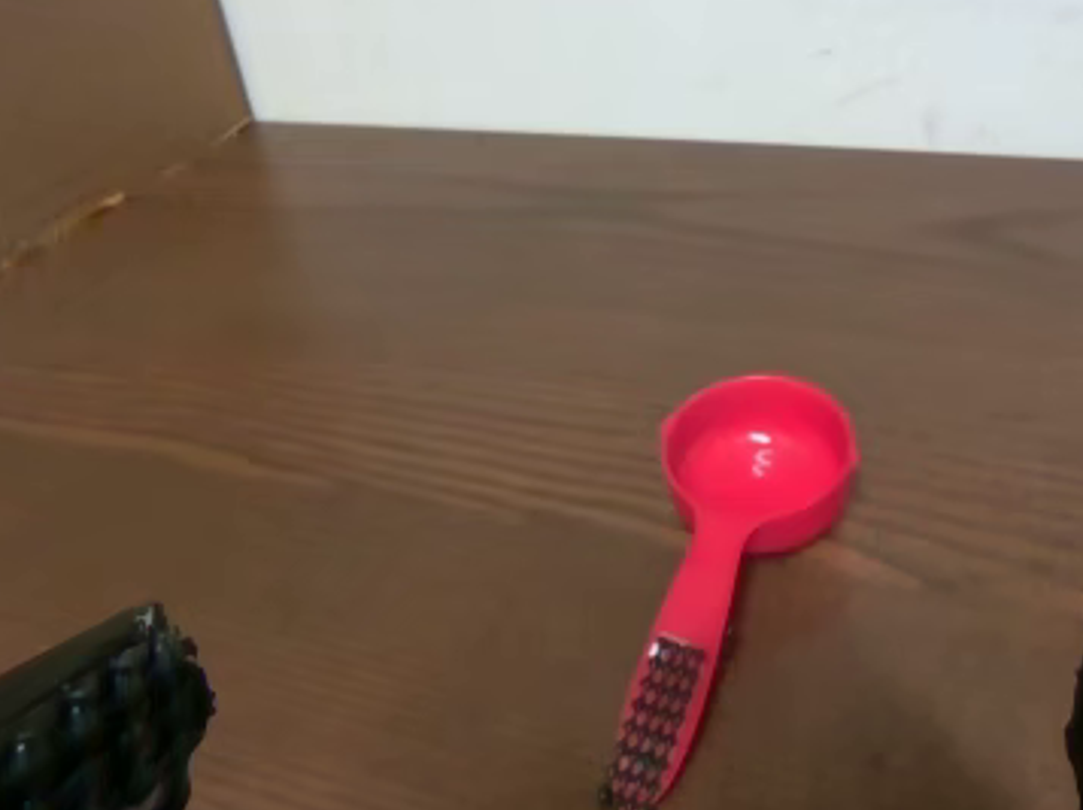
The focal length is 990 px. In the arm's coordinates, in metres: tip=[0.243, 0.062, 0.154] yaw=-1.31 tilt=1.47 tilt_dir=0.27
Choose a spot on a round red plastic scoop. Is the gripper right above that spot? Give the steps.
Round red plastic scoop: pixel (762, 453)
Going straight down, the gripper lands: below the picture
Error right in the picture ≈ 0.030 m
Error up in the picture ≈ 0.213 m
Picture right, in the arm's axes = (cos(yaw), sin(yaw)) = (cos(-1.31), sin(-1.31)) = (0.258, -0.966)
Picture up, in the arm's axes = (-sin(yaw), cos(yaw)) = (0.966, 0.258)
Move = error right × picture right + error up × picture up = 0.030 × (0.258, -0.966) + 0.213 × (0.966, 0.258) = (0.213, 0.026) m
New position = tip + move = (0.243, 0.062) + (0.213, 0.026) = (0.456, 0.088) m
Distance to move = √(0.213² + 0.026²) = 0.215 m
Lined up (within 0.02 m)? 0.215 ≥ 0.02, so no
